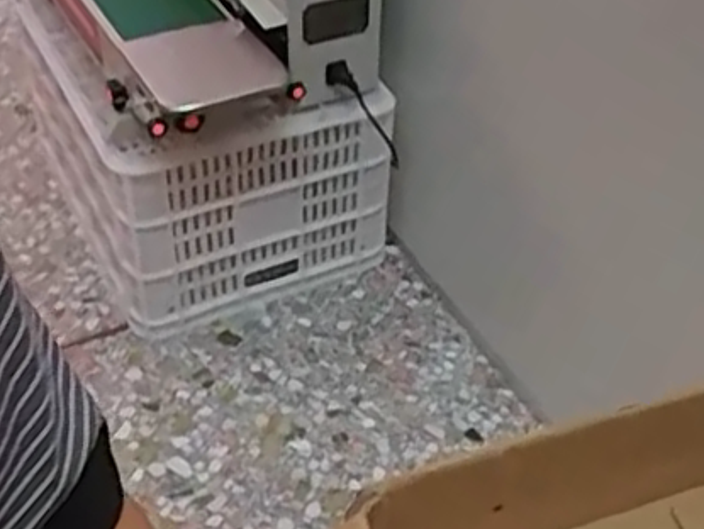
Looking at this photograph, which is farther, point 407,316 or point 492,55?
point 407,316

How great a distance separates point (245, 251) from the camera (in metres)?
1.478

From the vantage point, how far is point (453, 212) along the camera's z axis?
140.3 centimetres

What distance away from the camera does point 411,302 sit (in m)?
1.543

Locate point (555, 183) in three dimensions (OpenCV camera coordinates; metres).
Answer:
(0.243, -0.096, 1.150)

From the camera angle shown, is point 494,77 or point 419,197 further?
point 419,197

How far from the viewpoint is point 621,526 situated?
2.831ft

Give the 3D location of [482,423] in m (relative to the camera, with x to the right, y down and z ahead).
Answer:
(0.183, 0.222, 1.371)

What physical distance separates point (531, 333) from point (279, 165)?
17.71 inches

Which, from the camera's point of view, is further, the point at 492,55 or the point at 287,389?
the point at 287,389

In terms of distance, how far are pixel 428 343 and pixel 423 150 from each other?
0.954ft

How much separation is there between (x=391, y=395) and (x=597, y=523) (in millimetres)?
535

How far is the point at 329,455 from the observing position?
1318 mm

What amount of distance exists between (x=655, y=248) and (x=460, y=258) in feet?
1.279

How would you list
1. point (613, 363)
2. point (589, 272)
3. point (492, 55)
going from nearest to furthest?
point (492, 55) < point (589, 272) < point (613, 363)

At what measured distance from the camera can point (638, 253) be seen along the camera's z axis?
1145mm

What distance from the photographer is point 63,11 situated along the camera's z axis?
1.456 meters

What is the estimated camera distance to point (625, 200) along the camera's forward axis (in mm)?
1065

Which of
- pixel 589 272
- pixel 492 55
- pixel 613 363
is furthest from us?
pixel 613 363

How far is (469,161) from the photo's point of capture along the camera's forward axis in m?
1.294

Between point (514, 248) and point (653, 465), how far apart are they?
0.556 metres

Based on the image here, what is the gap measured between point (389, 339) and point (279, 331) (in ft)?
0.541

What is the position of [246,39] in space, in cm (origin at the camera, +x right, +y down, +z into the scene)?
(-13.1, -28.1, 122.1)
